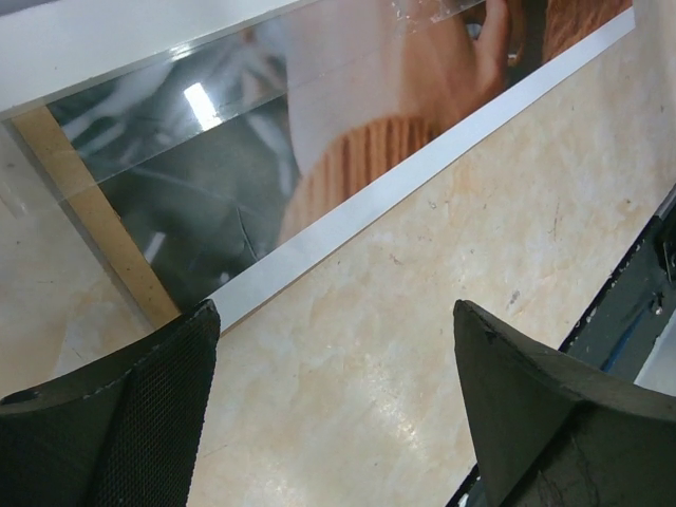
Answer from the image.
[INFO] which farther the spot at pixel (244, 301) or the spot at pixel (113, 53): The spot at pixel (244, 301)
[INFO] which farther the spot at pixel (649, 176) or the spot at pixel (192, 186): The spot at pixel (649, 176)
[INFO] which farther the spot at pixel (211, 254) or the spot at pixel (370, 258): The spot at pixel (370, 258)
